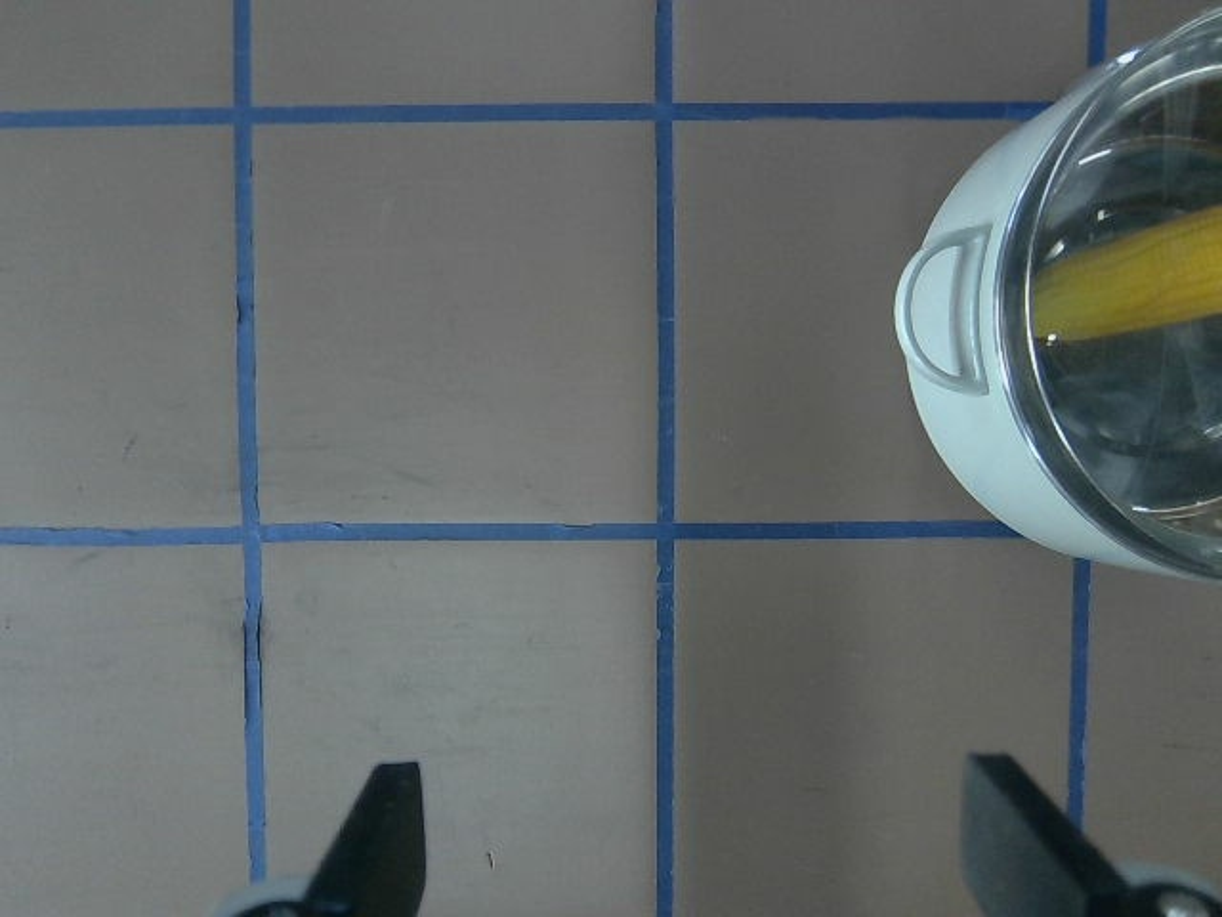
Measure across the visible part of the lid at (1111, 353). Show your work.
True span ≈ 19.5 cm
Endpoints: (1111, 67), (1111, 533)
Span in pixels = 533 - 67 = 466 px
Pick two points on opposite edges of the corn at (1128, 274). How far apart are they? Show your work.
True span ≈ 4.4 cm
Endpoints: (1121, 239), (1140, 329)
Span in pixels = √((1140 - 1121)² + (329 - 239)²) = 92 px
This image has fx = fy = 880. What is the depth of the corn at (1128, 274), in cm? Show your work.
Distance from the camera = focal length · true span / span in pixels = 880 · 4.4 / 92 = 42.1 cm
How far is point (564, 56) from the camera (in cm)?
49.7
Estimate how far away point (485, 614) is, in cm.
51.2
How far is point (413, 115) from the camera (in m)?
0.499
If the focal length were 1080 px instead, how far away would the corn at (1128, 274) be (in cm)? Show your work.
Distance from the camera = focal length · true span / span in pixels = 1080 · 4.4 / 92 = 51.7 cm
